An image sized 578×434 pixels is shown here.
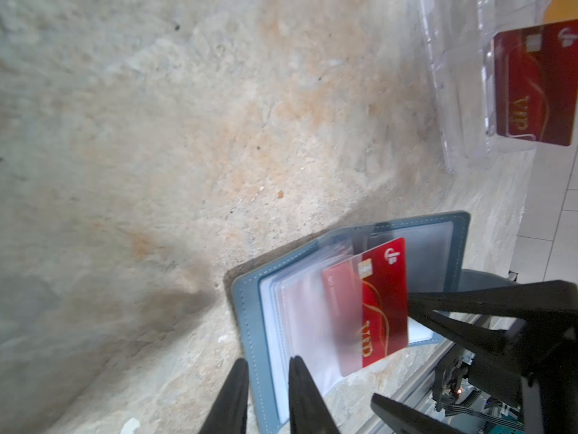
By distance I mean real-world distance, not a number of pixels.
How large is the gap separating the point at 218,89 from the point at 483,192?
38.0 centimetres

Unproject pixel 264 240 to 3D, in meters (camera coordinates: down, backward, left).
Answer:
(0.012, -0.123, 0.013)

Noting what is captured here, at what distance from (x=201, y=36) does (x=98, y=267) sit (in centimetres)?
8.7

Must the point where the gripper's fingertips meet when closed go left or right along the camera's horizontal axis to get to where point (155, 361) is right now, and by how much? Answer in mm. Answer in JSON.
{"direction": "left", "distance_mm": 47}

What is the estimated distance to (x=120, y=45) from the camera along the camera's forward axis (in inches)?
2.99

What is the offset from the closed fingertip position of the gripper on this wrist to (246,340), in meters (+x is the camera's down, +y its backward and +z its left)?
(0.003, -0.029, 0.013)

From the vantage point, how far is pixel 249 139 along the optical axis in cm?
11.0

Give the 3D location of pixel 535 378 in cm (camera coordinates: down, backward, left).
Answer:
(8.5, -14.6, -13.9)

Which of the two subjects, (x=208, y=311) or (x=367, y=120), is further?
(x=367, y=120)

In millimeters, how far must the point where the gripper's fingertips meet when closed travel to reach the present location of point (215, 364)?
37

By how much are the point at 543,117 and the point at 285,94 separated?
0.22 meters

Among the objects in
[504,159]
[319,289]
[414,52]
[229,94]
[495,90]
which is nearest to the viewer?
[229,94]

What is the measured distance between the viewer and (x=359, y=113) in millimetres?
158

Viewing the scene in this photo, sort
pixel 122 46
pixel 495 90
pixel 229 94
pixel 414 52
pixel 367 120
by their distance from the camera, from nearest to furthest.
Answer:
pixel 122 46 → pixel 229 94 → pixel 367 120 → pixel 414 52 → pixel 495 90

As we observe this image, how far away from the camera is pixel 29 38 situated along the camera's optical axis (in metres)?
0.06

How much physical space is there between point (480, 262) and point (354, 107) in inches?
14.96

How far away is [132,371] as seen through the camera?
0.290ft

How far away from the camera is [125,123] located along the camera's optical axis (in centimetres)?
7.9

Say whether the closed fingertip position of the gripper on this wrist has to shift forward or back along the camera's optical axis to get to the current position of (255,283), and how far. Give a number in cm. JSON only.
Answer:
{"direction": "forward", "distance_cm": 2.6}

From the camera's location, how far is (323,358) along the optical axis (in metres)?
0.15

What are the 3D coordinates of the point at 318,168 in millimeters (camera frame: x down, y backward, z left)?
(-25, -142, -16)

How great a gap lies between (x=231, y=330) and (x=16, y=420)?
0.258 ft

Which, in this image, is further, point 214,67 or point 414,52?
point 414,52

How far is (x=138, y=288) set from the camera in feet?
0.28

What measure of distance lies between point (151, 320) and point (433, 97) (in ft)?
0.83

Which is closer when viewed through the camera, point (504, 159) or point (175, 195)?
point (175, 195)

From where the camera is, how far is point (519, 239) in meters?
0.58
